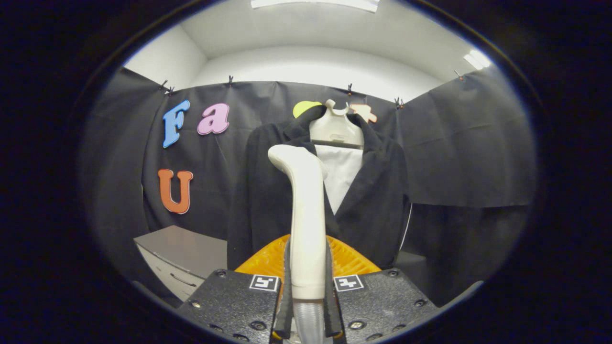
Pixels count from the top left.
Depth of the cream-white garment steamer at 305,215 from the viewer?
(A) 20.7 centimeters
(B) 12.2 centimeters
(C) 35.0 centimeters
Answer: (B) 12.2 centimeters
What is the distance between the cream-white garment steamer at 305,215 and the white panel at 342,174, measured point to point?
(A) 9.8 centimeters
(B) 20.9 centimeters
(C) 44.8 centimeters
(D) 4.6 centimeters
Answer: (B) 20.9 centimeters
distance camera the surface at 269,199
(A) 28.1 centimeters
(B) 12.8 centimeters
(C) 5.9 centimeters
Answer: (A) 28.1 centimeters
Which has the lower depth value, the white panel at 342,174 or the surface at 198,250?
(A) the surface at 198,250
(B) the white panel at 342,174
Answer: (B) the white panel at 342,174
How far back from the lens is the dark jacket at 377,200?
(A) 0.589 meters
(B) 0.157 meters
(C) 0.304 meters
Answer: (C) 0.304 meters
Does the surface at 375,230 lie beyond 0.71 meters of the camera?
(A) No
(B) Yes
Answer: (A) No
